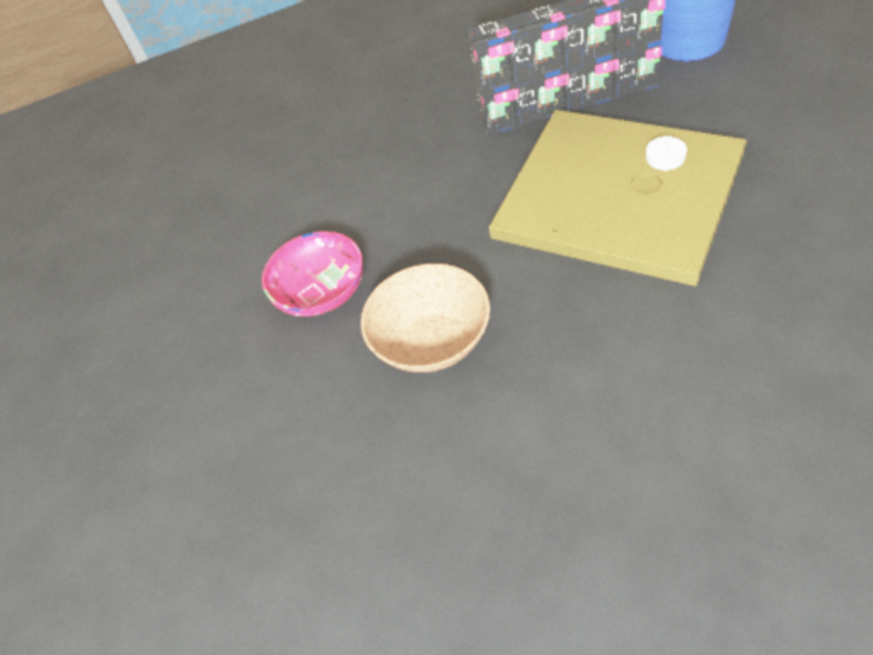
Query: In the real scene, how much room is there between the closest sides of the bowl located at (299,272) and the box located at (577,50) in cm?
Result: 21
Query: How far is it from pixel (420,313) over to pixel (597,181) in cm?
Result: 22
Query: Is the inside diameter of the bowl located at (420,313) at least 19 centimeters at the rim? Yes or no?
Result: No.
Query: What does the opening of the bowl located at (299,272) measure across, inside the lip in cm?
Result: 9
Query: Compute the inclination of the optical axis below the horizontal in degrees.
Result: 52
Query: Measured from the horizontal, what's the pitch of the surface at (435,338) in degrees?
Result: 0
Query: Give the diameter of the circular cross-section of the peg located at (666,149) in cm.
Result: 4
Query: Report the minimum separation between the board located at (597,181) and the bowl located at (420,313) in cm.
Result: 8
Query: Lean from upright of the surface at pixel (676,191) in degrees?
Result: 90
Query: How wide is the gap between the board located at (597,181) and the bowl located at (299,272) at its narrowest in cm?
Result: 13
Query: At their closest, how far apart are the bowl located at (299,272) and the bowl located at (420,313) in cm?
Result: 4
